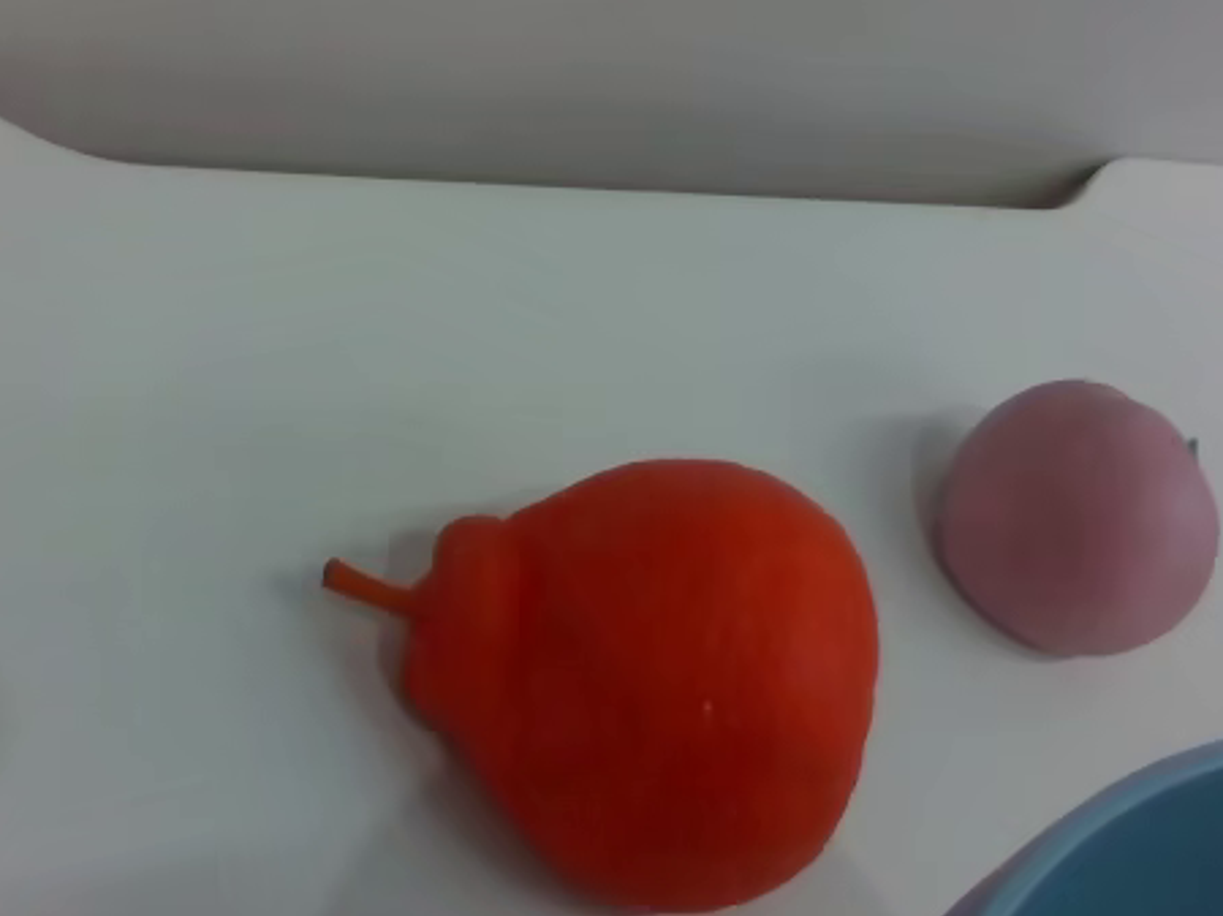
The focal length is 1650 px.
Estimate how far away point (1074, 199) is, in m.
0.51
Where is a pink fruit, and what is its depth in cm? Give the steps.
Position in the image: (1074, 534)
Endpoints: (981, 424), (1179, 621)
Span in pixels = sqrt((1179 - 981)**2 + (621 - 424)**2) = 279 px
Actual span ~ 6.2 cm
Depth = focal length * actual span / span in pixels = 1650 * 6.2 / 279 = 36.7 cm
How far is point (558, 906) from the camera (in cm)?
30.7
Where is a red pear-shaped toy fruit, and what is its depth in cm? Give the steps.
Position in the image: (645, 650)
Endpoints: (565, 490), (704, 908)
Span in pixels = sqrt((704 - 565)**2 + (908 - 490)**2) = 441 px
Actual span ~ 8.0 cm
Depth = focal length * actual span / span in pixels = 1650 * 8.0 / 441 = 29.9 cm
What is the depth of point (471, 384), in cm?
36.5
